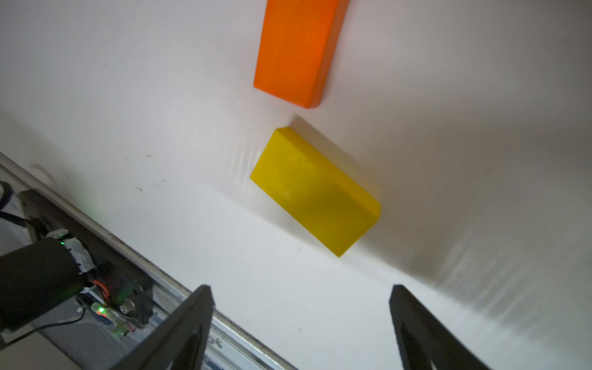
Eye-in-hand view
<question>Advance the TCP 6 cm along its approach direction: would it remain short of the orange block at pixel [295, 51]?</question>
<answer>No</answer>
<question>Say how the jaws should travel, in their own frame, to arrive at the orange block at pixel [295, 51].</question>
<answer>0.1 cm left, 9.5 cm up and 3.6 cm forward</answer>
